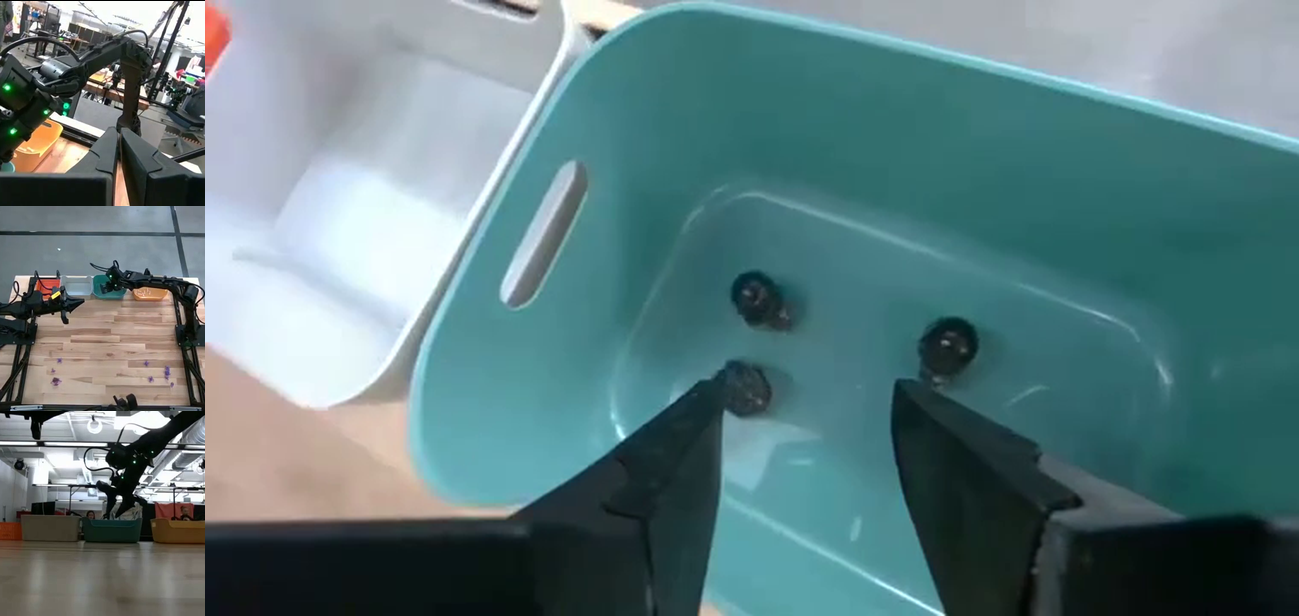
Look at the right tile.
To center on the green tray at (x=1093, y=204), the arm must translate right.
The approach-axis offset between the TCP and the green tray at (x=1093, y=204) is 5.1cm.
